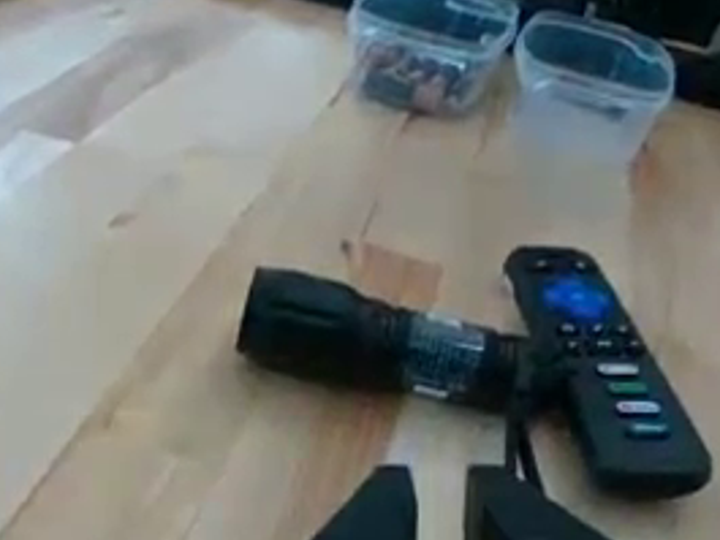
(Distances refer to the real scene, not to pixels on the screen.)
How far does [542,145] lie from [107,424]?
38.0 cm

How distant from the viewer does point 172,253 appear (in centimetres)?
39.7

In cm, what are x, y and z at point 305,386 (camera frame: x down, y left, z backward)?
(4.4, 2.0, -32.9)

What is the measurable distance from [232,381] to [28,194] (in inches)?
6.36

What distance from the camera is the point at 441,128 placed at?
1.906 feet

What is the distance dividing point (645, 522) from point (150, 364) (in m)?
0.19

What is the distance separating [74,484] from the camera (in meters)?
0.27

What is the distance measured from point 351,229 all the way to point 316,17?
340mm

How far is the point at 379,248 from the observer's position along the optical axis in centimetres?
43.6

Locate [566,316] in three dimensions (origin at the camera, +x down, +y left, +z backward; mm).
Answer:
(19, -83, -353)

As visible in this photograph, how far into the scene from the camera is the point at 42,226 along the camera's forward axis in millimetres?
397

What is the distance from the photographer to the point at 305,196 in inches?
18.40

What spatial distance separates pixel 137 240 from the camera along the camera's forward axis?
1.315ft

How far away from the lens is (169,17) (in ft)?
2.19

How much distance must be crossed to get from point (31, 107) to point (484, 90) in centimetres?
31.8

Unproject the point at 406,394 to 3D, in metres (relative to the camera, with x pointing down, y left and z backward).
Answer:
(0.048, -0.018, -0.334)

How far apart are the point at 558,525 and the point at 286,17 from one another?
67.8 cm

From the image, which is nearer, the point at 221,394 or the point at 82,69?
the point at 221,394

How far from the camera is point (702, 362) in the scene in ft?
1.29
